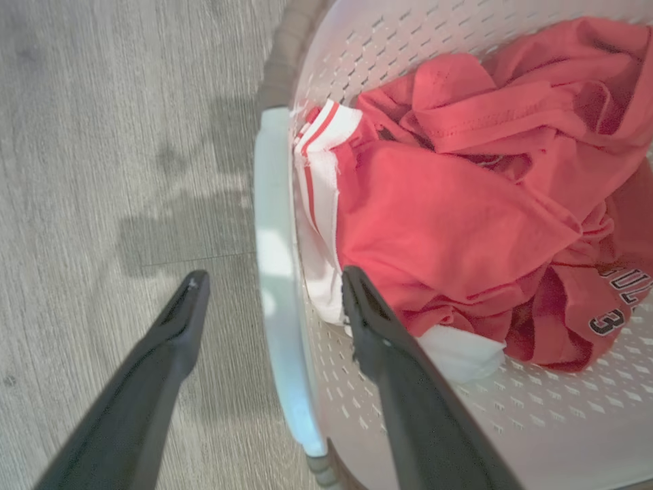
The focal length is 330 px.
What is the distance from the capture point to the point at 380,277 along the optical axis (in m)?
0.21

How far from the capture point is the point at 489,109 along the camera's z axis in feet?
0.62

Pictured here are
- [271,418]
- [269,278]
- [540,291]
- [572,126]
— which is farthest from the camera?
[271,418]

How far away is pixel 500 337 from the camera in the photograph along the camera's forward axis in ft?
0.78

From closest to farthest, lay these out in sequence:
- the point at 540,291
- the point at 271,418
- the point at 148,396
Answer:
the point at 148,396, the point at 540,291, the point at 271,418

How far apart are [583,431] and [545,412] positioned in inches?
0.74

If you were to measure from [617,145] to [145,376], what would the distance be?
0.26 m

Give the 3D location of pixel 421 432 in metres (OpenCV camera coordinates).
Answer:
(0.017, 0.034, 0.064)

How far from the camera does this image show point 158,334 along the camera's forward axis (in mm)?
74

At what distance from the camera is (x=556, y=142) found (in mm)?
200

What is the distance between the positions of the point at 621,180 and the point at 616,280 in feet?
0.27

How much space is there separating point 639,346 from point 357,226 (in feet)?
0.68

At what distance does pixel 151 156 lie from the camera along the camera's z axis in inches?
9.03

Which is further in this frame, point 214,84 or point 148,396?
point 214,84

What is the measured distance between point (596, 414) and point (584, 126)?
0.16 metres

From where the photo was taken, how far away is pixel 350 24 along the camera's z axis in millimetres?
131

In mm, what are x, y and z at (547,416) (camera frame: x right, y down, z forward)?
(124, 96, 200)

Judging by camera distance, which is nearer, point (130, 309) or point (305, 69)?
point (305, 69)

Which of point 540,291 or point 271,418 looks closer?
point 540,291

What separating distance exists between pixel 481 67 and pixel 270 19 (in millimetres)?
148

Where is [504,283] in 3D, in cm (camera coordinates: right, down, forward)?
(11.1, 2.4, 22.2)

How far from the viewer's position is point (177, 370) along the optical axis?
7.4 centimetres

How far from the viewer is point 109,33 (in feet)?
0.70
